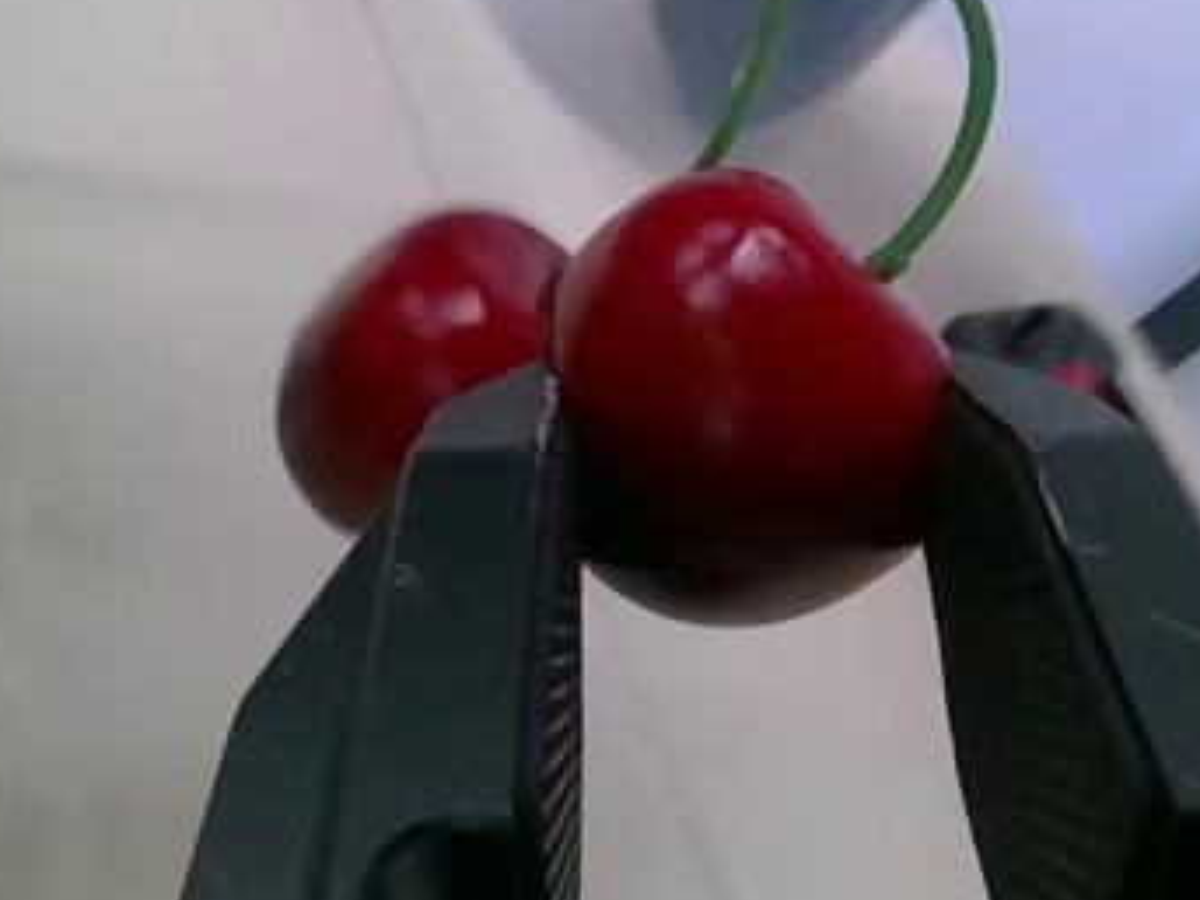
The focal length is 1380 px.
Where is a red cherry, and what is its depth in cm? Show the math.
Position in the image: (435, 309)
Edges: (288, 465), (532, 229)
Span in the image = √((532 - 288)² + (465 - 229)²) = 339 px
Physical span ≈ 2.7 cm
Depth = focal length × physical span / span in the image = 1380 × 2.7 / 339 = 11.0 cm
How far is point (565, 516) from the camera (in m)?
0.081
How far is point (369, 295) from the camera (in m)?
0.107
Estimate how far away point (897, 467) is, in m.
0.088
